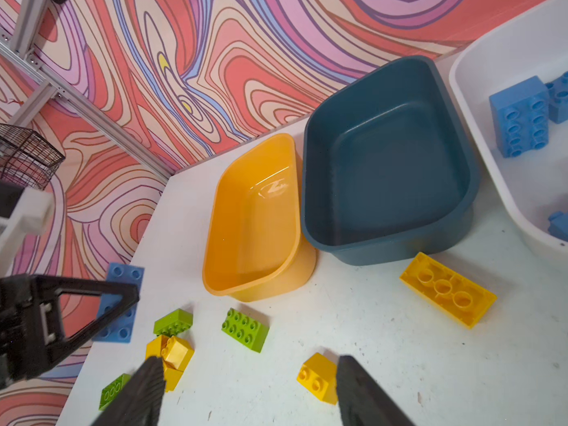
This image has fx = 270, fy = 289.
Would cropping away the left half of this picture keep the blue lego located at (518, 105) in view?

yes

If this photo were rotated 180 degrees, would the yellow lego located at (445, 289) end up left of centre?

yes

